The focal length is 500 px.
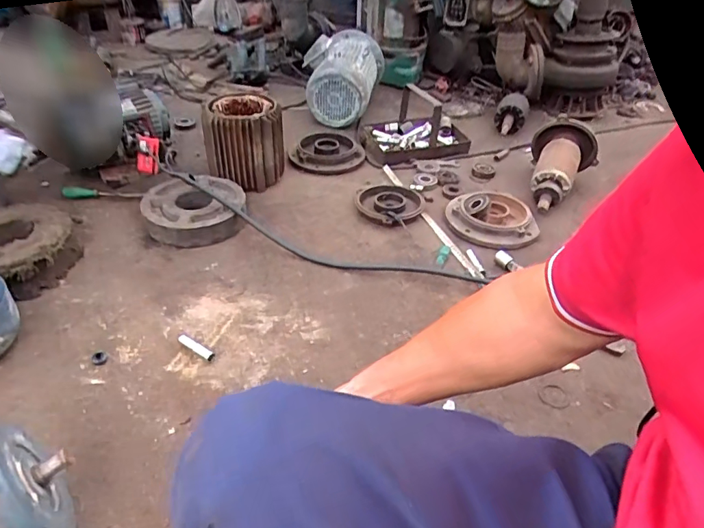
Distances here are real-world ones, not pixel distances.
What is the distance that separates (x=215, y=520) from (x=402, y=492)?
0.103 m

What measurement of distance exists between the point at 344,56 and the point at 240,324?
0.866m

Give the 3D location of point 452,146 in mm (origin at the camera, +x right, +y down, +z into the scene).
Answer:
(291, -341, 1453)

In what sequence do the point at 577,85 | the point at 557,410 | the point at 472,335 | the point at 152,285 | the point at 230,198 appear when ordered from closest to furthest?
the point at 472,335 < the point at 557,410 < the point at 152,285 < the point at 230,198 < the point at 577,85

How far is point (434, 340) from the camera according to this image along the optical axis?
545 millimetres

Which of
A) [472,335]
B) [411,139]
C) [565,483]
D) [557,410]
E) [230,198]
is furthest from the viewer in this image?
[411,139]

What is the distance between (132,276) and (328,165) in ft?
1.922

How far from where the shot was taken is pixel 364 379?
59.7cm

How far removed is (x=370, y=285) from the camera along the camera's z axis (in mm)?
1078

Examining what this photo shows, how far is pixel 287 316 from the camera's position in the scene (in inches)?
39.74

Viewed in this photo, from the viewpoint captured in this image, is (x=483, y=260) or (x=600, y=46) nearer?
(x=483, y=260)

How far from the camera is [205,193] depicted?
1.218 m

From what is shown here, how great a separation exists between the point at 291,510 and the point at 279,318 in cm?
75.4

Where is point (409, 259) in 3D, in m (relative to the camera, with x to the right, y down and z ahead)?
(0.132, -0.010, 1.144)

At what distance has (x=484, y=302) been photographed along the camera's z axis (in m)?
0.488

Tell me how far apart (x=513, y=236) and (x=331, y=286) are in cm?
44.8

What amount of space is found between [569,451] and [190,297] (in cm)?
83.2

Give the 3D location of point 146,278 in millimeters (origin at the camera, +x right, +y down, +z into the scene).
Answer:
(-445, 32, 1087)

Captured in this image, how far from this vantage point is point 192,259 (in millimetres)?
1132

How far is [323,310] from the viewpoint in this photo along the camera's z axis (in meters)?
1.026

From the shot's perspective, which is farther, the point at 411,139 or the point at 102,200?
the point at 411,139

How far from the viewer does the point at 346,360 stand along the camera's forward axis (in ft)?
3.051
